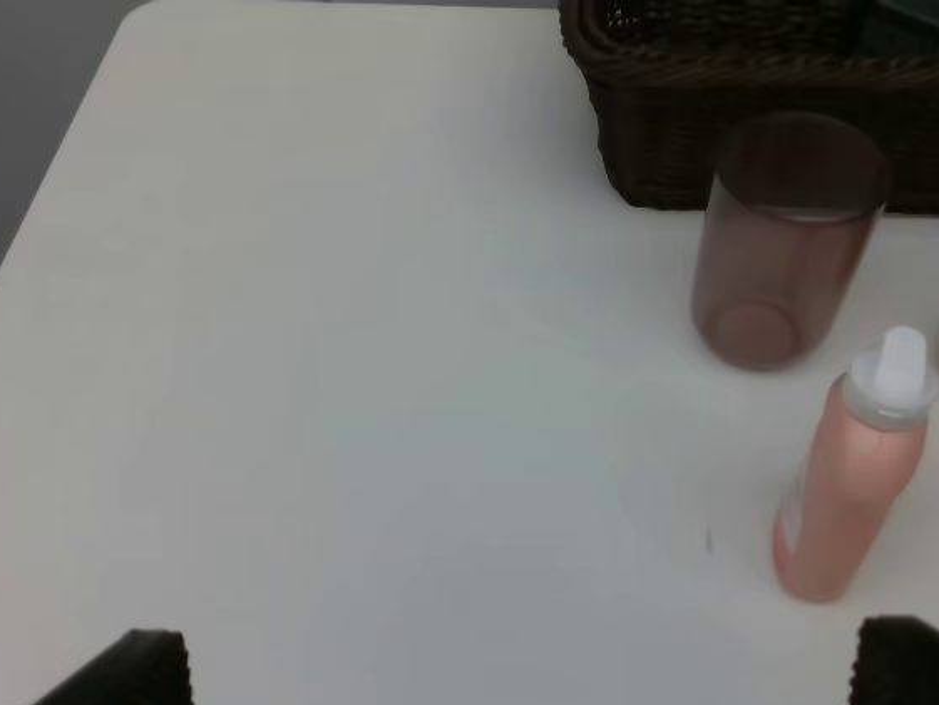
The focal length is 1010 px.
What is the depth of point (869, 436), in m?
0.329
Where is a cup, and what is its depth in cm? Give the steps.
Pixel: (784, 235)
Edges: (762, 371), (814, 115)
Size in pixels = √((814 - 762)² + (371 - 115)²) = 261 px
Physical size ≈ 11.2 cm
Depth = focal length × physical size / size in pixels = 1010 × 11.2 / 261 = 43.3 cm
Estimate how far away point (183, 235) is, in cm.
52.6
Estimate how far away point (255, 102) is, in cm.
58.8
